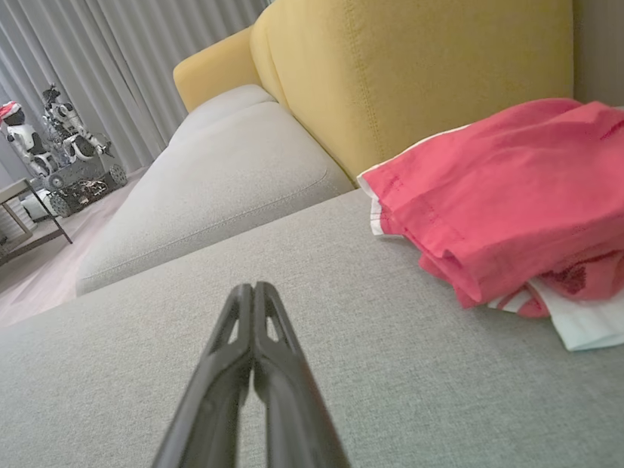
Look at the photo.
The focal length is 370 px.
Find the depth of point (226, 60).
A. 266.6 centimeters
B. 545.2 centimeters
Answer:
A
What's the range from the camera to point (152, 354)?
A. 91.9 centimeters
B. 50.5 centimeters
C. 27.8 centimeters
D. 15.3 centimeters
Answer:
C
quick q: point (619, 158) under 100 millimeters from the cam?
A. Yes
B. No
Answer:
B
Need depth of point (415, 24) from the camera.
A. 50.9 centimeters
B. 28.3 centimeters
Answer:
A
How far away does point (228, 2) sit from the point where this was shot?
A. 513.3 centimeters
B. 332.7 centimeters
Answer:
B
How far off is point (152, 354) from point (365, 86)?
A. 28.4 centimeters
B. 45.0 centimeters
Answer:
B
